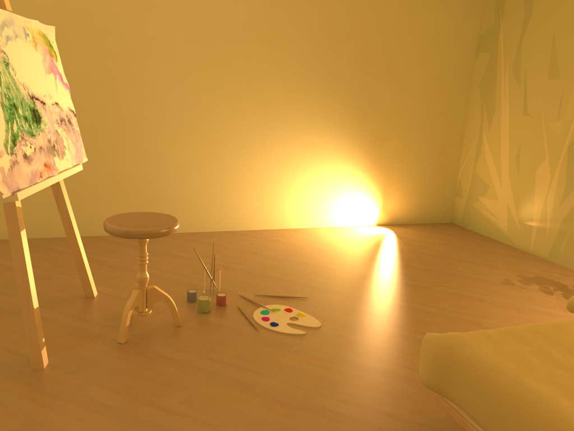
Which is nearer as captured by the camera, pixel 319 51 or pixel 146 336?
pixel 146 336

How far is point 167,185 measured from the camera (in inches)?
158

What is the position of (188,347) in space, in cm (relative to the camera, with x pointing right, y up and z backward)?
(-46, -61, -231)

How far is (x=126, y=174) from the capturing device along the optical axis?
12.7ft

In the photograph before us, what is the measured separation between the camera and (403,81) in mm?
4521

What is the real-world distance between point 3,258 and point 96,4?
6.14ft

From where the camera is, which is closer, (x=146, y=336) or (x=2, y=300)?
(x=146, y=336)

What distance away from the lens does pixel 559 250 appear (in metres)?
3.91

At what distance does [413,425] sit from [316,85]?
3062mm

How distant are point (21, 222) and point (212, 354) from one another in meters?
0.99

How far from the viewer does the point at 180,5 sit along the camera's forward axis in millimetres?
3726

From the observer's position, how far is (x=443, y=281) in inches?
133

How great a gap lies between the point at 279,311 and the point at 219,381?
75 cm

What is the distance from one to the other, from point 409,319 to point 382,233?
5.94ft

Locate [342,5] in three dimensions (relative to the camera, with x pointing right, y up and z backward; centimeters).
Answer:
(47, 175, -416)

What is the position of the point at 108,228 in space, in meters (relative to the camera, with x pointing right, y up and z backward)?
(-0.80, -0.06, -2.23)

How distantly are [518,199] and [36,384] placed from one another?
3866 millimetres

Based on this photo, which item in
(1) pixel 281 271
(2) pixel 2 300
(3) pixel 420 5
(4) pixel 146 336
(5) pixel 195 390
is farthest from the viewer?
(3) pixel 420 5

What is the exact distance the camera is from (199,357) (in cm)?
223

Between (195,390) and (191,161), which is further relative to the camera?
(191,161)

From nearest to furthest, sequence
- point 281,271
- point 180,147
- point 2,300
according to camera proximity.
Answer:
point 2,300 → point 281,271 → point 180,147

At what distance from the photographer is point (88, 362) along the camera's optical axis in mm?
2133

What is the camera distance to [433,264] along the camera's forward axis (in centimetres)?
373
